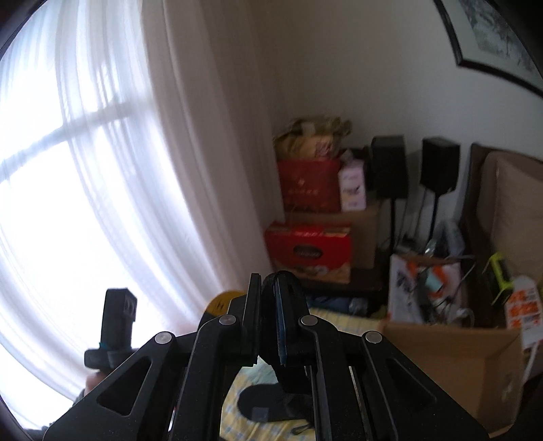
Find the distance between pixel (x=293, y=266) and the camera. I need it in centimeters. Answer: around 85.2 centimeters
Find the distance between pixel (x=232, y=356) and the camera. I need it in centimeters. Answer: around 6.8 centimeters
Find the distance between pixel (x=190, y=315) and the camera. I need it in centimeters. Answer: around 63.2 centimeters
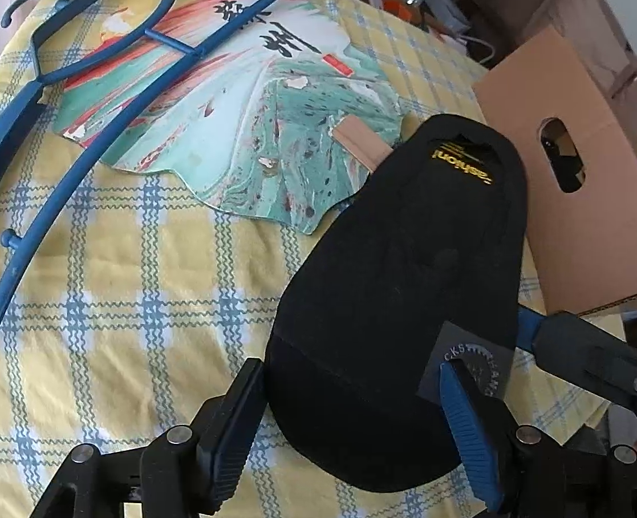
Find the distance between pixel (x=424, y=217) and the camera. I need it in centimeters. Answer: around 15.8 centimeters
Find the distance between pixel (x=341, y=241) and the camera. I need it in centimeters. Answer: around 14.0 centimeters
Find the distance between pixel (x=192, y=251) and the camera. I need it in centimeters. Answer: around 12.9 centimeters
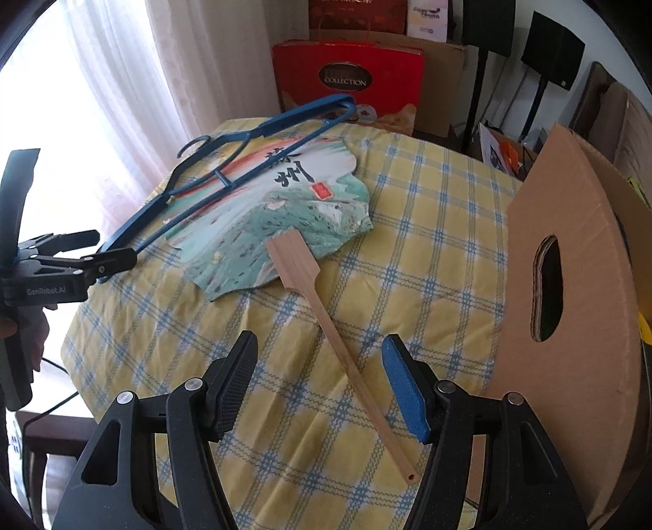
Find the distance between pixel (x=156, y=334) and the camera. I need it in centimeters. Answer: around 15.8 centimeters
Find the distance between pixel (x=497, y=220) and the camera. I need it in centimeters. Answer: around 18.7 centimeters
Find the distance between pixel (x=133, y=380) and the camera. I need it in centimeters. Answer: around 13.9 centimeters
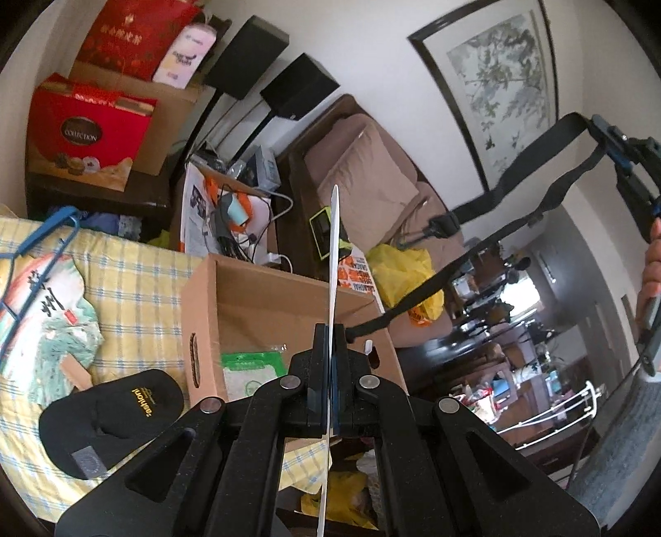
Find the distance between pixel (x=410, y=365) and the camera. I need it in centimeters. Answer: around 235.7 centimeters
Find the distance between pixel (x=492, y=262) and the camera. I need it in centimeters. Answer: around 264.8 centimeters
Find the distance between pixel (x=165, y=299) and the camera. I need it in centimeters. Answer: around 31.8 centimeters
